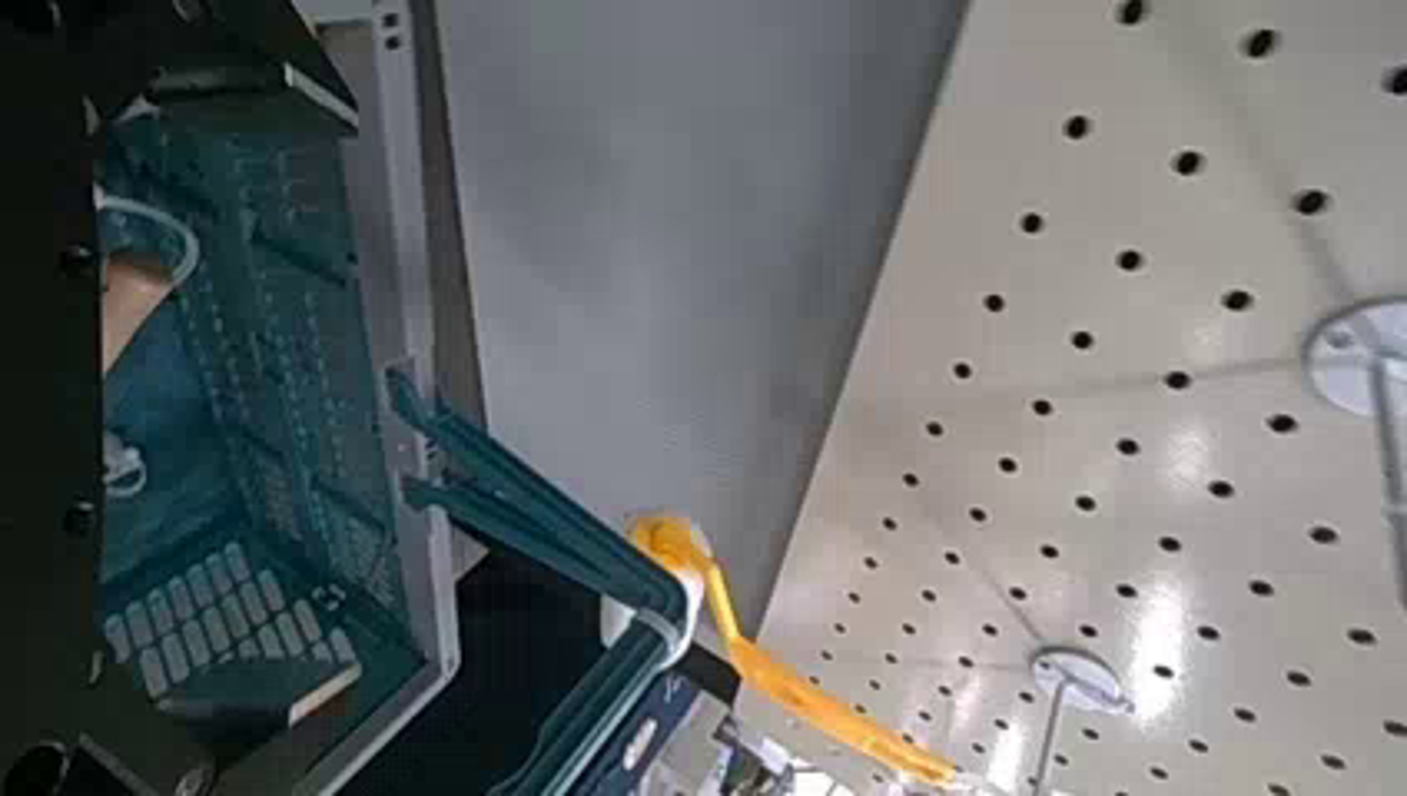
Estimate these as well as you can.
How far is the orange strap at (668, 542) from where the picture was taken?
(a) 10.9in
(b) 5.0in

(a) 10.9in

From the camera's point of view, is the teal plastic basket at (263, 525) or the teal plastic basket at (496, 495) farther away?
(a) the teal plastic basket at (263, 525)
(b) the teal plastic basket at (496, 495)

(a) the teal plastic basket at (263, 525)

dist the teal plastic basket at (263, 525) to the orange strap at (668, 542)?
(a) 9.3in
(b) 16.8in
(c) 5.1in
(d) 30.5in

(a) 9.3in

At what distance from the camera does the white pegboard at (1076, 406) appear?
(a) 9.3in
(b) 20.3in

(a) 9.3in

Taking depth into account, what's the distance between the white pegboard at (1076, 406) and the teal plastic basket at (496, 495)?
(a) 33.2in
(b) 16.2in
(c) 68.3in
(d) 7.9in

(d) 7.9in

